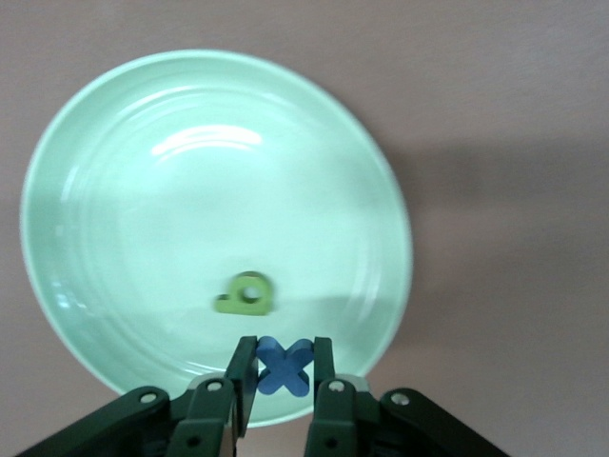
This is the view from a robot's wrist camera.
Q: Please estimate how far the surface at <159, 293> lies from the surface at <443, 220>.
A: approximately 17 centimeters
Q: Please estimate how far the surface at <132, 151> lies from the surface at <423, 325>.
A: approximately 19 centimeters
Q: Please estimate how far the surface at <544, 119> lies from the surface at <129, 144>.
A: approximately 21 centimeters
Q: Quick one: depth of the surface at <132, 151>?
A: approximately 20 centimeters
